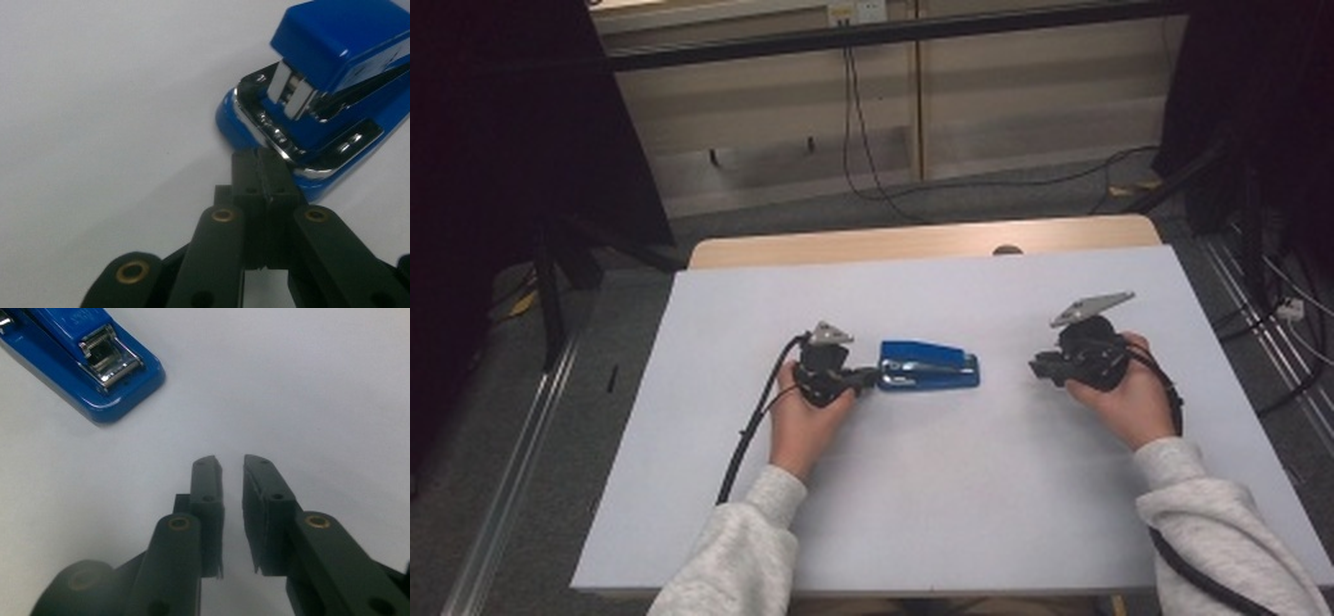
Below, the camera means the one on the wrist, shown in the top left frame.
Say the depth of the point at (331, 207). Tell me briefly.
=> Along the camera's viewing axis, the point at (331, 207) is 4.2 inches out.
the camera and the point at (396, 86) more than 10 inches apart? Answer yes or no.
=> no
The point at (100, 222) is how far from the camera? Tell me briefly.
=> The camera sees the point at (100, 222) at a depth of 3.8 inches.
